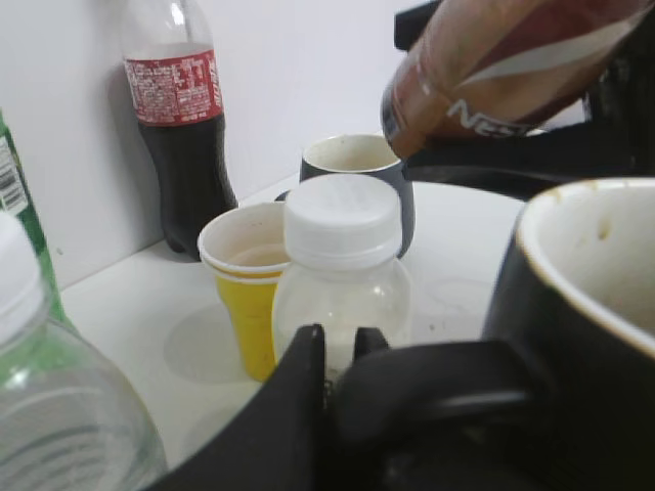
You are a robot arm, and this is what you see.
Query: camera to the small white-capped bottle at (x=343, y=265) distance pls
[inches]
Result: It's 6.0 in away.
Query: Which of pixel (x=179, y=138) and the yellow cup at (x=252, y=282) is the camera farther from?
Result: Pixel (x=179, y=138) is further.
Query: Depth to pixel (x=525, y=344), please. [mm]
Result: 71 mm.
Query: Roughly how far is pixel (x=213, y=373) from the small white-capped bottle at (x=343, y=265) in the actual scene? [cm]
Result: About 17.0 cm apart.
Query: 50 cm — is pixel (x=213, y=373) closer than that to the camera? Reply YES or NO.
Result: YES
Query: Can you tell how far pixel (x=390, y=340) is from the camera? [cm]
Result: Somewhere near 16.5 cm.
